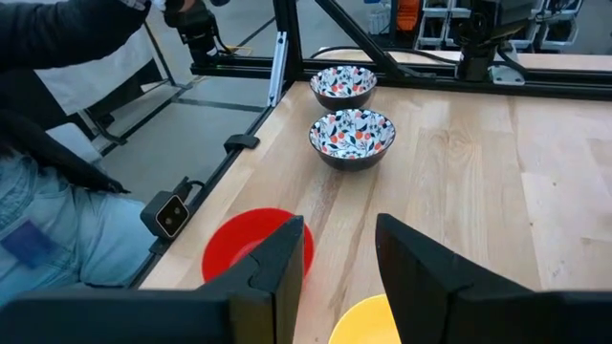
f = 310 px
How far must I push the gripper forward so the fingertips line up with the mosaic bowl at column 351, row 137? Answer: ~40.0 centimeters.
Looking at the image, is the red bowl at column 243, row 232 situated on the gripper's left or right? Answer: Left.
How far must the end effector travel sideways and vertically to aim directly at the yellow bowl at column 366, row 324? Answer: Right: 4.3 centimeters, down: 16.9 centimeters.
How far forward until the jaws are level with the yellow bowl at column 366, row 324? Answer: ~11.8 centimeters.
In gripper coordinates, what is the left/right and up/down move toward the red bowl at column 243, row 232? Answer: Left: 8.8 centimeters, down: 13.9 centimeters.
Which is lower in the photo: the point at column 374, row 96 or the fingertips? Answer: The fingertips.
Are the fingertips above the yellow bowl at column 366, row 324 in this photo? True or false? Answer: True.
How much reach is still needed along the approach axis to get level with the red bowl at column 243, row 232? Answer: ~22.6 centimeters.
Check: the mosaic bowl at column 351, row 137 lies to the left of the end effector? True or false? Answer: False.
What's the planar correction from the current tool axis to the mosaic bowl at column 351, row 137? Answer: Right: 6.0 centimeters, down: 6.5 centimeters.
